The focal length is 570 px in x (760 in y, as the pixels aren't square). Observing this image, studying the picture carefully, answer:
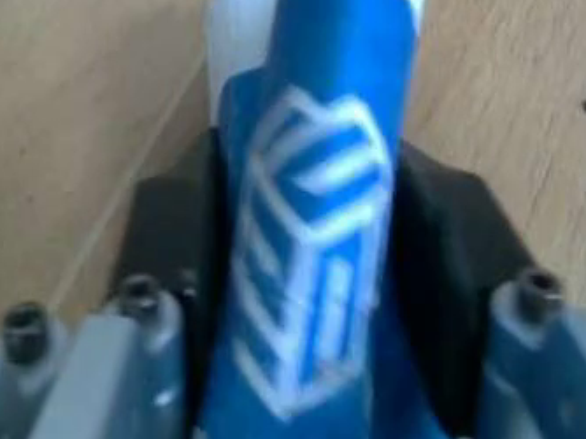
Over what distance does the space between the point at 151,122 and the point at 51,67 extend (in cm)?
3.0

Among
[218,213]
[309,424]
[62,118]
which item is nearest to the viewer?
[309,424]

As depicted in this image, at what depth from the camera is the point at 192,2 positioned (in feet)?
0.47

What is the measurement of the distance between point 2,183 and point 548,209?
128 millimetres

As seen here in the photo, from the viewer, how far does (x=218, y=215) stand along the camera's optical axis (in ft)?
0.37

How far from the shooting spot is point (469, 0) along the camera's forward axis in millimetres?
140

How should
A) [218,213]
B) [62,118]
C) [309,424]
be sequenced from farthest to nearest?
[62,118] > [218,213] > [309,424]

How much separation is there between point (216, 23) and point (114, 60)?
0.101ft

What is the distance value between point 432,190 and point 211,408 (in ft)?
0.16

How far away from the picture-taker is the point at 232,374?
88 millimetres

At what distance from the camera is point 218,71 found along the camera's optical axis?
0.412 feet

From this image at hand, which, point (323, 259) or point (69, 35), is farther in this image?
point (69, 35)

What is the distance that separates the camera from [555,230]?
0.13 meters

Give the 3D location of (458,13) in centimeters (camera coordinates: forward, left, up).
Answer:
(14.0, -4.0, 3.8)

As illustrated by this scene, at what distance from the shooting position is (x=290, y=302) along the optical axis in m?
0.09

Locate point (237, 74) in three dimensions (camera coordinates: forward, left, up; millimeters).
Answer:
(122, 12, 24)

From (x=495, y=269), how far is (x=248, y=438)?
1.72 inches

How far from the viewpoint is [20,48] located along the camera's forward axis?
0.464ft

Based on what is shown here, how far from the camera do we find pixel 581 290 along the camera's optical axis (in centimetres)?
12.6

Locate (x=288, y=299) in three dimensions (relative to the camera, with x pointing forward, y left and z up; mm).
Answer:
(89, 1, -9)

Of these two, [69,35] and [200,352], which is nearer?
[200,352]

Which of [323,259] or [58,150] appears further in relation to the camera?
[58,150]
